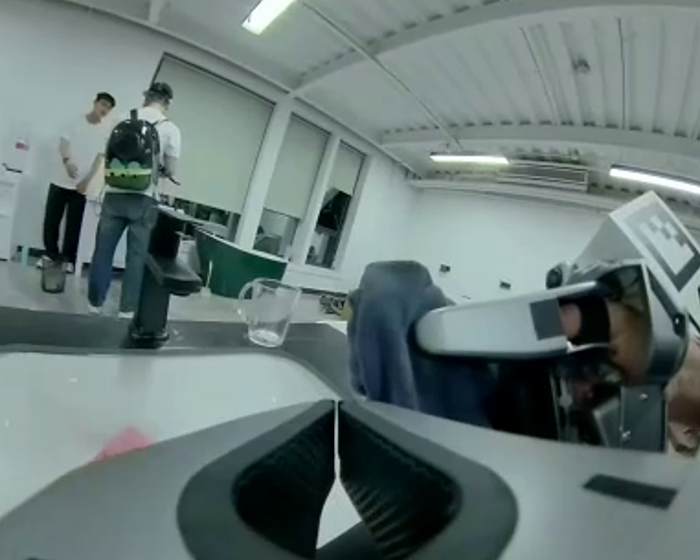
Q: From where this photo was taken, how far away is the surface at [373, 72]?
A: Approximately 263 centimetres.
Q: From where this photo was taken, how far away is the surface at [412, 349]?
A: Approximately 15 centimetres.
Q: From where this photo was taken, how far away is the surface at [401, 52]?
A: Approximately 202 centimetres.
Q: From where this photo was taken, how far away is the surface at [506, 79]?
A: Approximately 210 centimetres.
